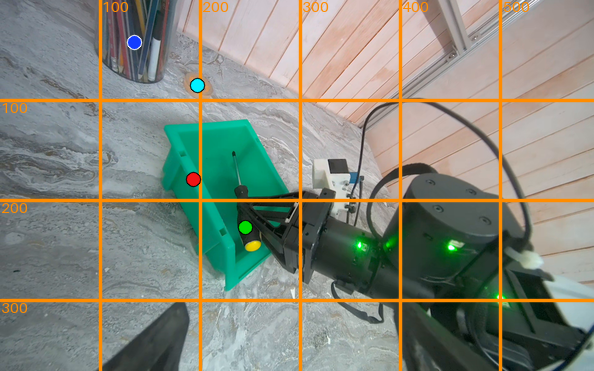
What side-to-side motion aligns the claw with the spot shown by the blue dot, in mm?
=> 198 millimeters to the left, roughly.
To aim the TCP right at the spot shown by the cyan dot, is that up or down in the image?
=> Up from the camera's view.
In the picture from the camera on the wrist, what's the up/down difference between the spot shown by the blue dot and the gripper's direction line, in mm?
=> Approximately 126 millimeters up.
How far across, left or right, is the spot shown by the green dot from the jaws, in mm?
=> 51 millimeters to the left or so.
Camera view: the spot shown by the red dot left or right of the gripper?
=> For the spot shown by the red dot, it's left.
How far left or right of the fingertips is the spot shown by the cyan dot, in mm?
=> It comes to 165 millimeters to the left.
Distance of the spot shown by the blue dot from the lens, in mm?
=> Depth: 267 millimeters.
